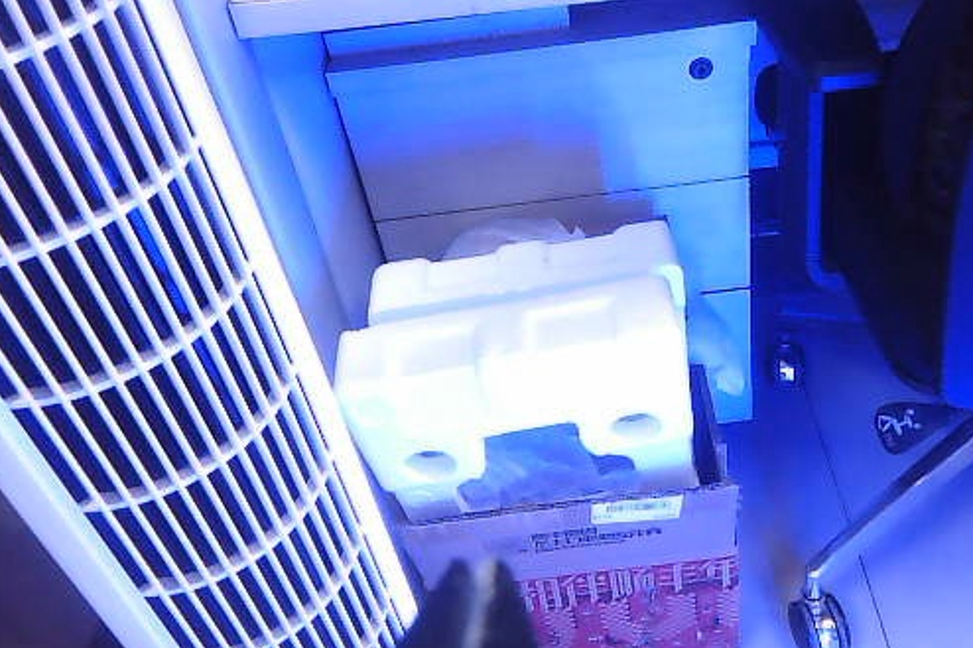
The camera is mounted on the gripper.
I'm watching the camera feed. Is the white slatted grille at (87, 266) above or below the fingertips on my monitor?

above

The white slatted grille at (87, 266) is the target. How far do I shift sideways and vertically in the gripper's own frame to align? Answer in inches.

7.0 to the left, then 4.1 down

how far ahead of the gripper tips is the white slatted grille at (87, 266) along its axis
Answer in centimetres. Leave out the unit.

22.6

